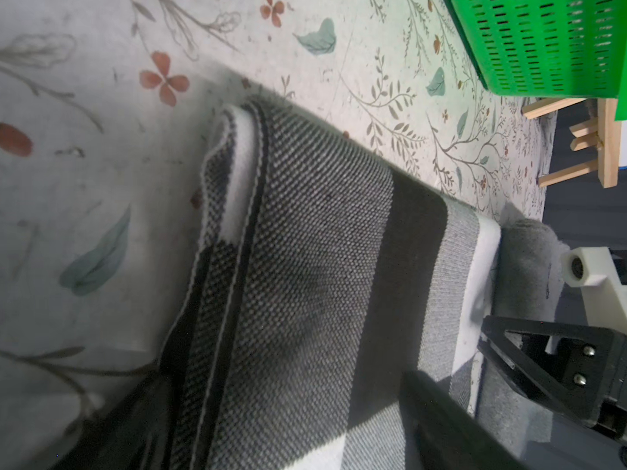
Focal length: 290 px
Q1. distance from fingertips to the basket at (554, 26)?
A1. Distance is 25.9 centimetres.

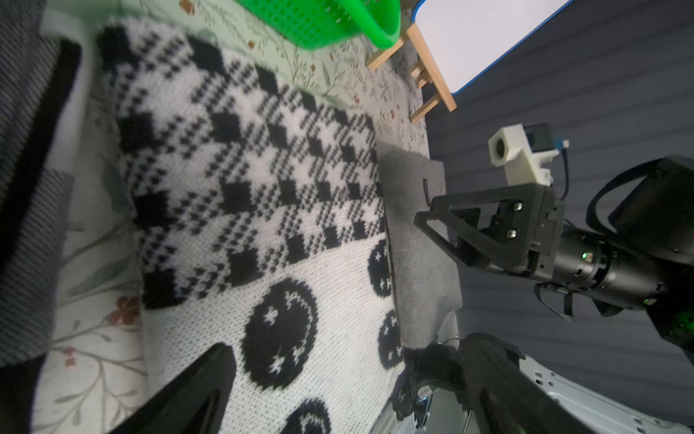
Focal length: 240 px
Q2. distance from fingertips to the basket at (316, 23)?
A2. Distance is 25.0 centimetres.

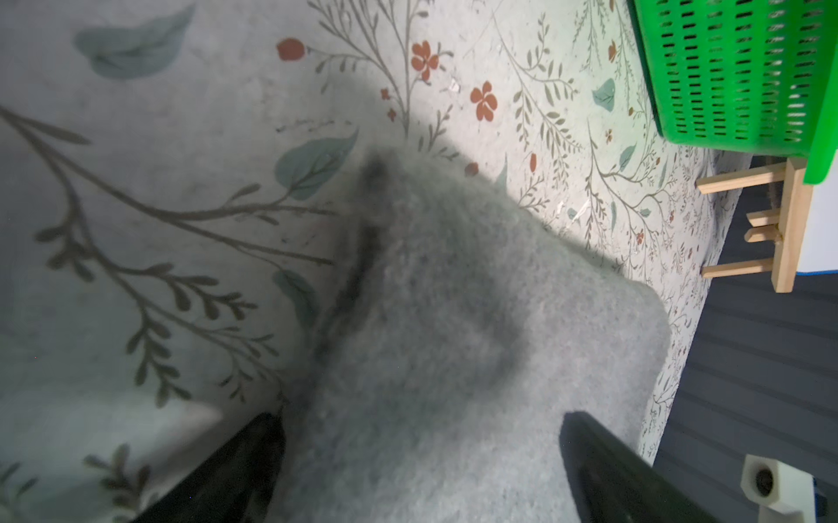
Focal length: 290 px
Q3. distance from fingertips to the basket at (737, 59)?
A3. Distance is 26.3 centimetres.

